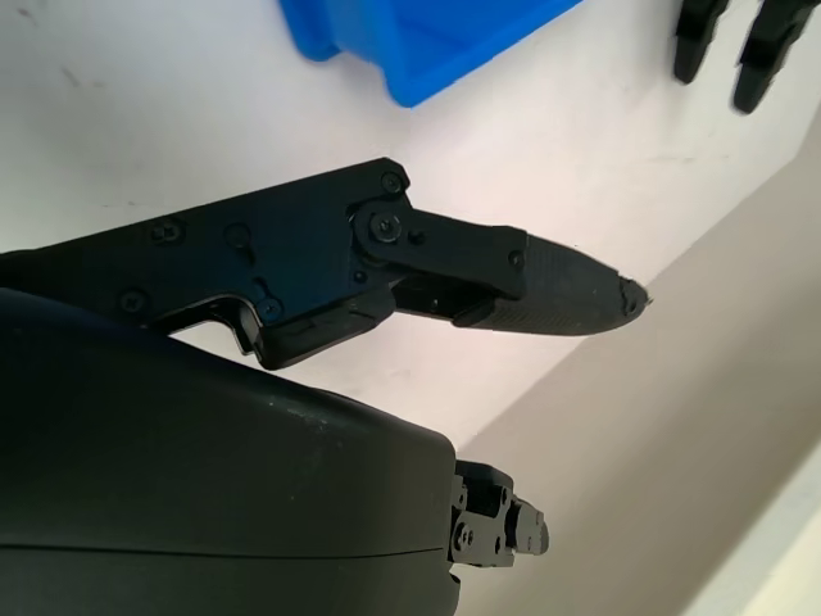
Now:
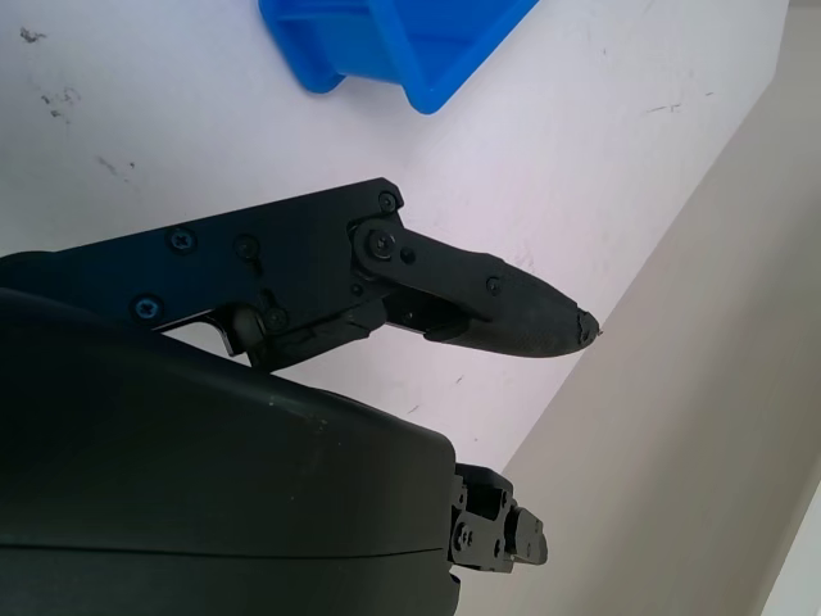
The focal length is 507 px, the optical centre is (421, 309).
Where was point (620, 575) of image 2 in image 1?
[527, 588]
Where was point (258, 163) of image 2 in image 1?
[243, 116]
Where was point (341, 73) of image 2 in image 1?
[339, 47]
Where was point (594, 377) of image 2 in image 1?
[549, 396]
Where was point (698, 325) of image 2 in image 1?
[661, 369]
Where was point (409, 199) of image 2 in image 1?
hidden
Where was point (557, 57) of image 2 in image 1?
[573, 78]
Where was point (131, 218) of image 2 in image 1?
[102, 141]
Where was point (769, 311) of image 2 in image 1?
[732, 371]
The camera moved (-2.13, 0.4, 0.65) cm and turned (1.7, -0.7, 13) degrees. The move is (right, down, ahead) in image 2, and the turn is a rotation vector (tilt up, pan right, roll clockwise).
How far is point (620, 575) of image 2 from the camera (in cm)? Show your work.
In image 1: (527, 588)
Lens distortion: small
Corrected for the turn = (527, 588) rotated by (-1.7, 0.7, -13) degrees = (598, 576)
Disparity in x = 598 - 620 = -22 px
Pixels from centre = 598 - 421 = 177 px
Depth = (focal length · move right - pixels from centre · move ahead) / disparity = (507 · (-2.13) - 177 · 0.65) / (-22) = (-1079.91 - 115.05) / (-22) = -1194.96 / (-22) = 54.3 cm
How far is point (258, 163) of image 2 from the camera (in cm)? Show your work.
In image 1: (243, 116)
Lens distortion: small
Corrected for the turn = (243, 116) rotated by (-1.7, 0.7, -13) degrees = (215, 177)
Disparity in x = 215 - 258 = -43 px
Pixels from centre = 215 - 421 = -206 px
Depth = (focal length · move right - pixels from centre · move ahead) / disparity = (507 · (-2.13) - (-206) · 0.65) / (-43) = (-1079.91 - (-133.9)) / (-43) = -946.01 / (-43) = 22.0 cm
